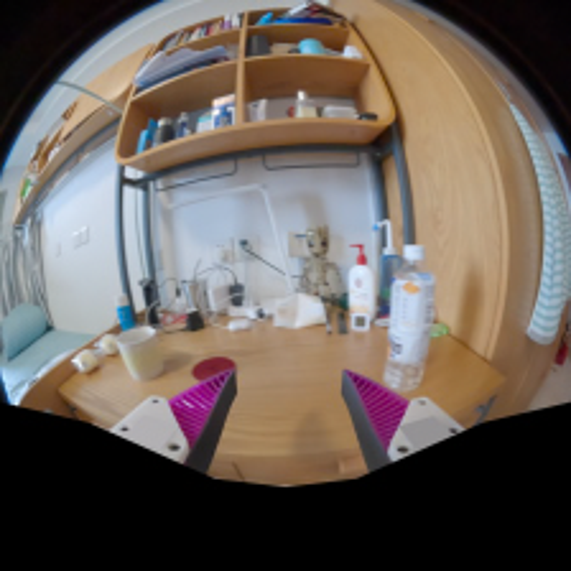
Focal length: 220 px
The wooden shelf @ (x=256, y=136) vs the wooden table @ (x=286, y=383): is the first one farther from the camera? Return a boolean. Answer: true
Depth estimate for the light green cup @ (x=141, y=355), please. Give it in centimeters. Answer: 41.9 centimeters
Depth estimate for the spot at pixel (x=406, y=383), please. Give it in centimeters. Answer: 33.5 centimeters
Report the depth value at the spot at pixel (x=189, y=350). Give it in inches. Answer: 23.7 inches
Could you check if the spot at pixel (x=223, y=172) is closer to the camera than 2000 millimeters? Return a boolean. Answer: true
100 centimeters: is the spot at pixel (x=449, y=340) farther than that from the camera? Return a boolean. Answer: false
